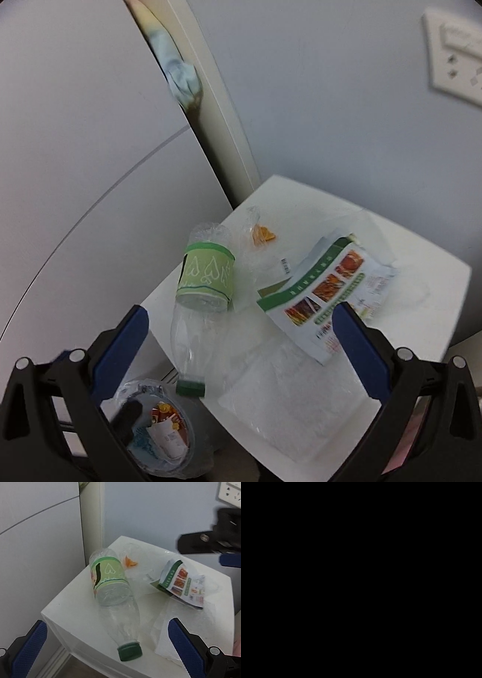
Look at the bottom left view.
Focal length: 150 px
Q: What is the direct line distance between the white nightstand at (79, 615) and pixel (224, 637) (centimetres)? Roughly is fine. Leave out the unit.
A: 28
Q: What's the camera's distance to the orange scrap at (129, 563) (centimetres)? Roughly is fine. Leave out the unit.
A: 35
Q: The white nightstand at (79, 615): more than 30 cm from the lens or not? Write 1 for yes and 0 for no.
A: 0
